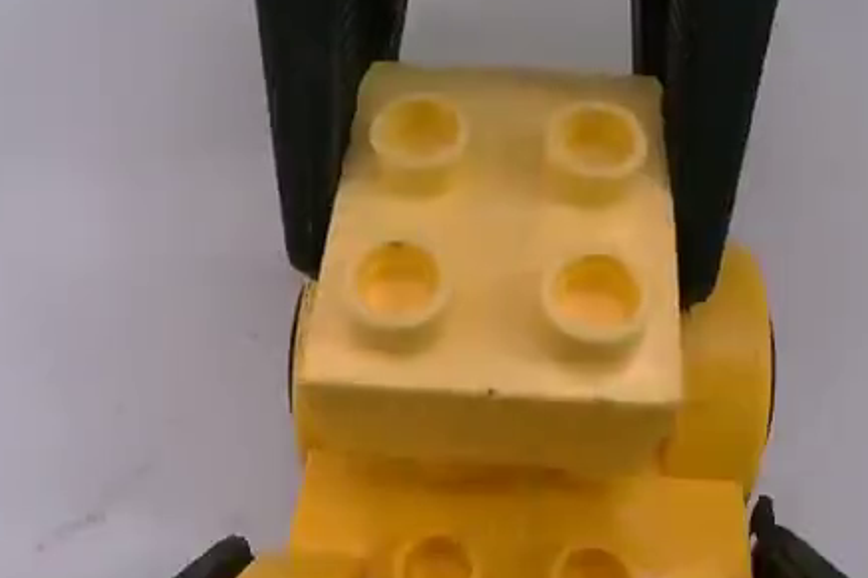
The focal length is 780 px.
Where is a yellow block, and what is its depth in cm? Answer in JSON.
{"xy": [495, 310], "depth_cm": 7.1}
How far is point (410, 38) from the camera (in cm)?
17.9
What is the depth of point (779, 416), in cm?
11.9
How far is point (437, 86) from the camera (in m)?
0.082
